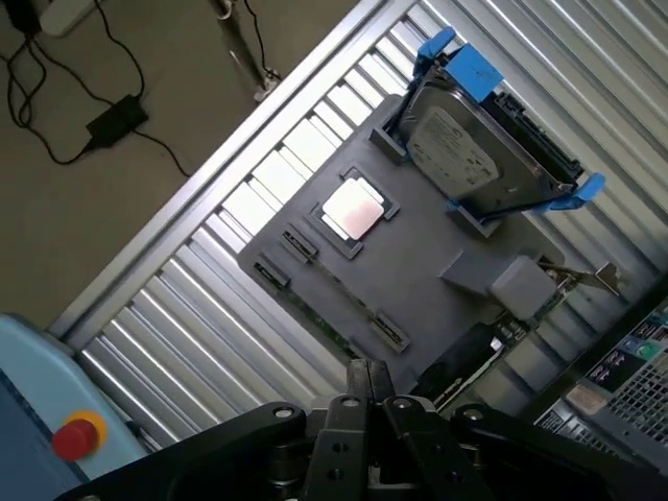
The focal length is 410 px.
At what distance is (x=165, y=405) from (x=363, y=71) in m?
0.358

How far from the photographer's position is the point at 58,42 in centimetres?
121.1

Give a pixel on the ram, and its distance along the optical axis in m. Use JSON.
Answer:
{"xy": [321, 321], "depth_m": 0.369}

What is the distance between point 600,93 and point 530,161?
8.98 inches

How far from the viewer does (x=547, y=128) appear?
370 millimetres

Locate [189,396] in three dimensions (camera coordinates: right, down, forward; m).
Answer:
(-0.134, 0.131, 0.381)

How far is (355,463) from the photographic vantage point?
7.9 centimetres

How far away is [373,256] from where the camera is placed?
1.200 ft

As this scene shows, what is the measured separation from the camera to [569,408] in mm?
354

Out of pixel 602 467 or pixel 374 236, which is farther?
pixel 374 236

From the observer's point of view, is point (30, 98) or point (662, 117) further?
point (30, 98)

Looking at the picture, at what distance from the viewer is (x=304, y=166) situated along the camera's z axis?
1.225 feet

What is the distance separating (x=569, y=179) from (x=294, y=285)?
0.231 m

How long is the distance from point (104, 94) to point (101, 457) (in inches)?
46.77

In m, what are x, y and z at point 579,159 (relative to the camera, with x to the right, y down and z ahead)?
(0.224, -0.087, 0.370)

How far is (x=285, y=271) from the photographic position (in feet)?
1.206

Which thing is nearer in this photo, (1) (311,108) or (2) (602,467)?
(2) (602,467)

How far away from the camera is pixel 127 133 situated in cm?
120.6
